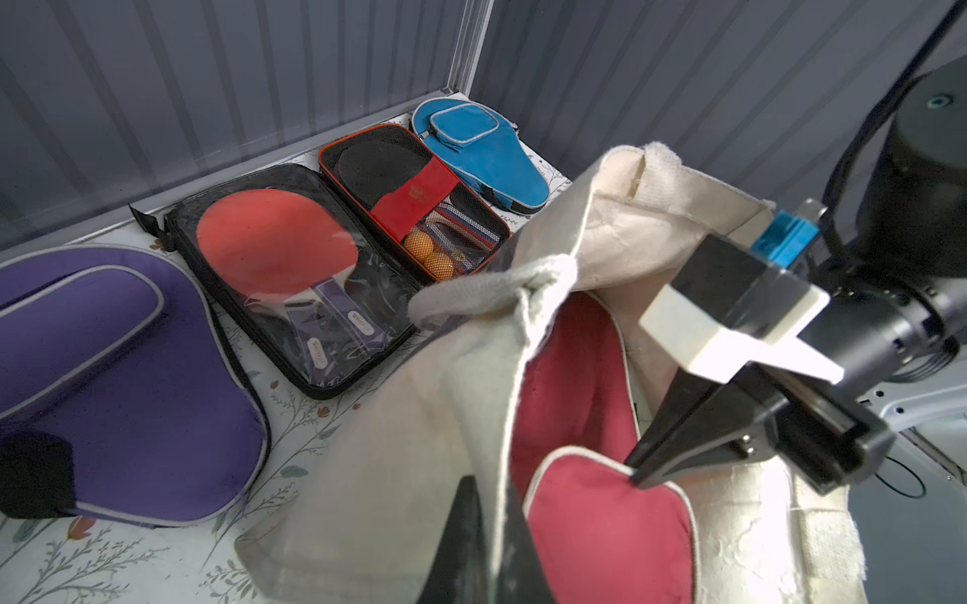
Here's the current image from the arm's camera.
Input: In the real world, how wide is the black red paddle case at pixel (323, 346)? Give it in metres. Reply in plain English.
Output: 0.178 meters or so.
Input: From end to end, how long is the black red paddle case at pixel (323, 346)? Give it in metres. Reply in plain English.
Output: It measures roughly 0.274 meters.
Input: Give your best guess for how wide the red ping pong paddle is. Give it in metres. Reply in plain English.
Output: I'd say 0.152 meters.
